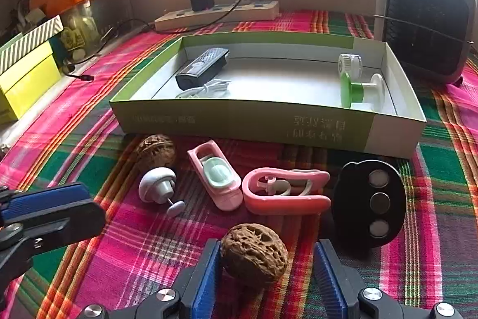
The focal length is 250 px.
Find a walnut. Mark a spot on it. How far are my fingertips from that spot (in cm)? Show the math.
Where the fingertips would meet: pixel (268, 251), depth: about 12.9 cm
Walnut: pixel (254, 256), depth: about 10.4 cm
Forward = object depth - fingertip depth = 10.4 - 12.9 = -2.5 cm
Right of the fingertips: about -0.6 cm
Down from the fingertips: about -0.5 cm
Straight-line distance = sqrt(forward^2 + right^2 + down^2) = sqrt((-2.5)^2 + (-0.6)^2 + (-0.5)^2) = 2.6 cm
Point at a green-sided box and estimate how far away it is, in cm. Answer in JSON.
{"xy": [268, 120], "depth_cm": 16.3}
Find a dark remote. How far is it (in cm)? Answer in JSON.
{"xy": [202, 68], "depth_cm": 22.1}
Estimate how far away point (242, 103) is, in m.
0.156
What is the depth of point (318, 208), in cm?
13.3
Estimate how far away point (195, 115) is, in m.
0.171
